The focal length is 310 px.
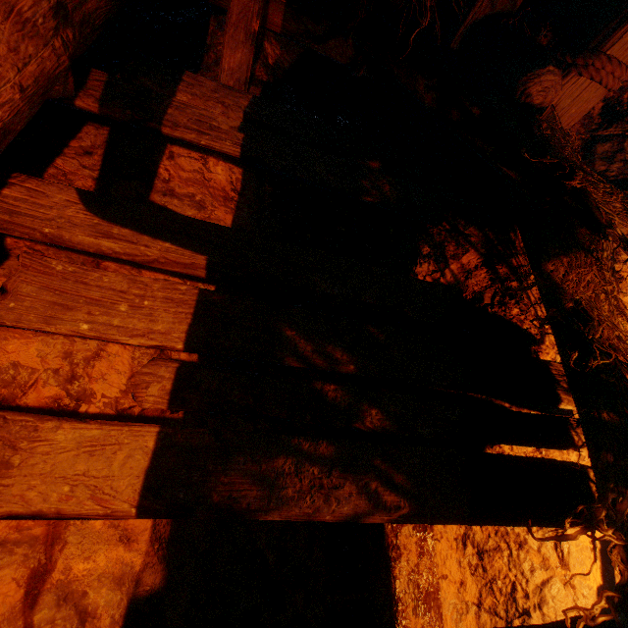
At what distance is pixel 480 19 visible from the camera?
6.75 ft

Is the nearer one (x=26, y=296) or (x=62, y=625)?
(x=62, y=625)

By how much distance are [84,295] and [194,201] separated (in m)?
0.75

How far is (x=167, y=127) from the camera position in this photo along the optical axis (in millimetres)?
1463

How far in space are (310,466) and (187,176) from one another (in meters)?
1.45

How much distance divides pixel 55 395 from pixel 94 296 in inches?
13.3

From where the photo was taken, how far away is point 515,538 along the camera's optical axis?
1.67 meters

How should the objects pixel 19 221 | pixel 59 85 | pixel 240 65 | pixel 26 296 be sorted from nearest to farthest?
pixel 26 296 < pixel 19 221 < pixel 59 85 < pixel 240 65

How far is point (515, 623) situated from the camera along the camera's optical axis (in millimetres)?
1592

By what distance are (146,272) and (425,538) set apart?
1.83m

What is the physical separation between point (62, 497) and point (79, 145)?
1462 mm

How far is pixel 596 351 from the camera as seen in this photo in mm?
1259

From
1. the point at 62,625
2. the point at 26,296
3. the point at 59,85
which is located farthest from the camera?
the point at 59,85

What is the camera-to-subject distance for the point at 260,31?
196 cm

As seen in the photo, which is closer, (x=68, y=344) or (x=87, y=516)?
(x=87, y=516)

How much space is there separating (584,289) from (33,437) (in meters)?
2.14

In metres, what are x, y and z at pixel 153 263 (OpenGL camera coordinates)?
(-0.60, 0.19, -1.18)

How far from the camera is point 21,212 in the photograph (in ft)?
3.49

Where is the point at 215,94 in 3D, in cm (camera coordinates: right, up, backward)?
(-52, 116, -166)

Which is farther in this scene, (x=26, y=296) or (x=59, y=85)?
(x=59, y=85)

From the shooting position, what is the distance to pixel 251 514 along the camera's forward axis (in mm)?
939

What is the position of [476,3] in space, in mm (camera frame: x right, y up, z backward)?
(1031, 1972, -1994)

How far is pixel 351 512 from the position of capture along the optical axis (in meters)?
1.02
